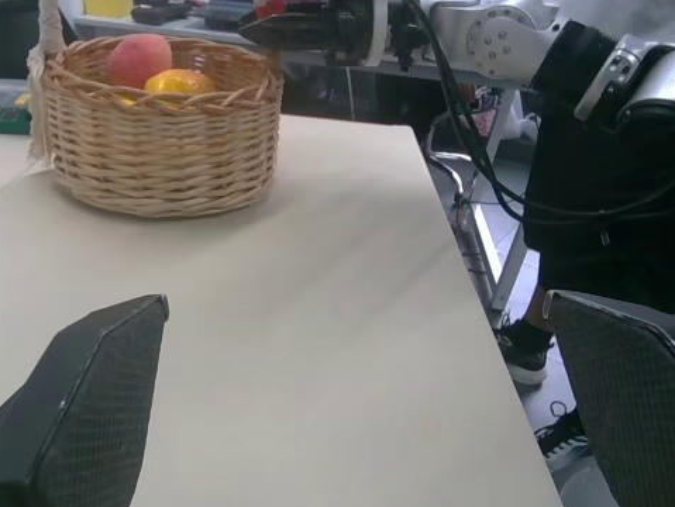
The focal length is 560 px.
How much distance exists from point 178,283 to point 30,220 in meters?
0.13

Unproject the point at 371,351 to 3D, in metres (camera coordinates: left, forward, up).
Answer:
(-0.019, 0.325, -0.057)

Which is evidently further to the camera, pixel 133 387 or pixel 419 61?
pixel 419 61

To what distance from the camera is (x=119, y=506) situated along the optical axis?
0.233 feet

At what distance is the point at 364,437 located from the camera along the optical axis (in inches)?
10.54

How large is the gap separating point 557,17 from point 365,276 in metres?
0.27

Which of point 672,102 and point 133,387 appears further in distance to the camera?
point 672,102

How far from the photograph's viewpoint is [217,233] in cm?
40.9

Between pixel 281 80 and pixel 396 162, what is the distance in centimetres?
20.6

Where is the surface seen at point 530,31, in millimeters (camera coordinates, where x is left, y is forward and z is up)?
(-140, 419, 162)

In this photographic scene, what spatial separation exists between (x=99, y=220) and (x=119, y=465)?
361 millimetres

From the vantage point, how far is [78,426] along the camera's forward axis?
0.06m

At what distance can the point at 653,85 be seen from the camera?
1.308ft

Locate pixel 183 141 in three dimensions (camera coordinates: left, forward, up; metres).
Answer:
(0.109, 0.387, 0.079)

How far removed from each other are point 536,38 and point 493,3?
0.137 ft

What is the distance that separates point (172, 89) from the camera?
0.45m

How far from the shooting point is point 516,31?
0.42 m

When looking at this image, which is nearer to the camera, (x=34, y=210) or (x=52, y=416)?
(x=52, y=416)

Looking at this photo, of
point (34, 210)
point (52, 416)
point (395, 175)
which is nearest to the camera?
point (52, 416)

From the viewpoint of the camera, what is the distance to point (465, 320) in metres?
0.37

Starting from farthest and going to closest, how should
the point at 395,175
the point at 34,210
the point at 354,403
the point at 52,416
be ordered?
the point at 395,175, the point at 34,210, the point at 354,403, the point at 52,416

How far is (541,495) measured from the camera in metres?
0.26

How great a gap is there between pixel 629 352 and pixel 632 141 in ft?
1.27
